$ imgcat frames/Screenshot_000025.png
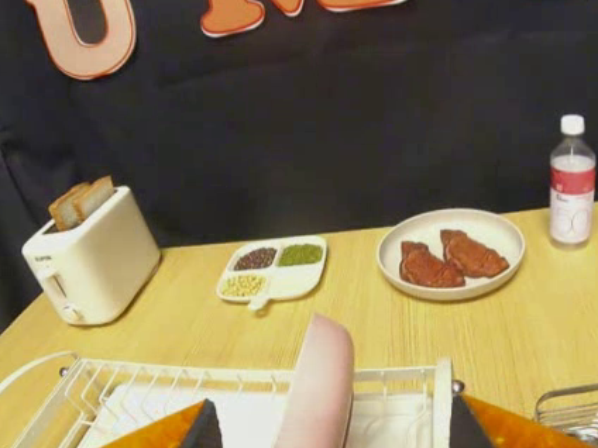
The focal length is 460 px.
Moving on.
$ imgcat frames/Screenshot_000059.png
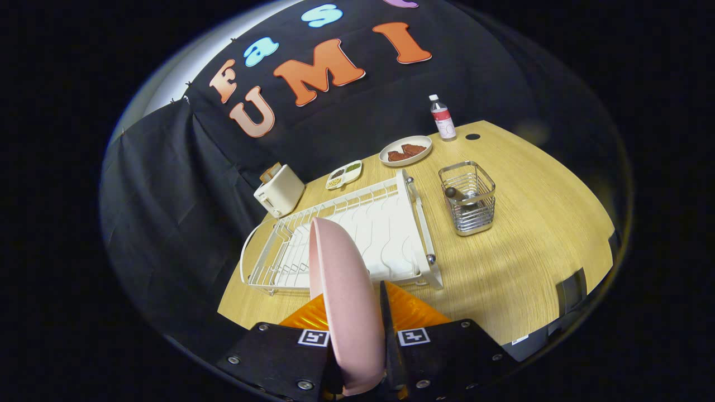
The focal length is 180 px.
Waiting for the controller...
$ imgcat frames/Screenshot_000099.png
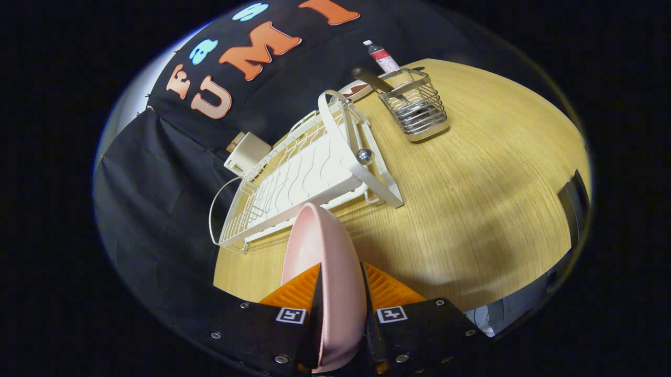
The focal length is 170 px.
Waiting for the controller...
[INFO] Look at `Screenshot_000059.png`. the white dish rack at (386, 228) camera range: 369 millimeters
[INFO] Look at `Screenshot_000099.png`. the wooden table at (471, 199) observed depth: 142 millimeters
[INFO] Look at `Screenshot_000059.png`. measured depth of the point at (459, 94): 533 millimeters
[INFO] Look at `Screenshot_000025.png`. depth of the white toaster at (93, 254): 596 millimeters
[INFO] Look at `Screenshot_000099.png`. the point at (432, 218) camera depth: 164 millimeters
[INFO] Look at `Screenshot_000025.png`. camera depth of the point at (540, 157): 659 millimeters
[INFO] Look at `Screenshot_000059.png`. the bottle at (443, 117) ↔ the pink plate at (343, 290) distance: 607 millimeters
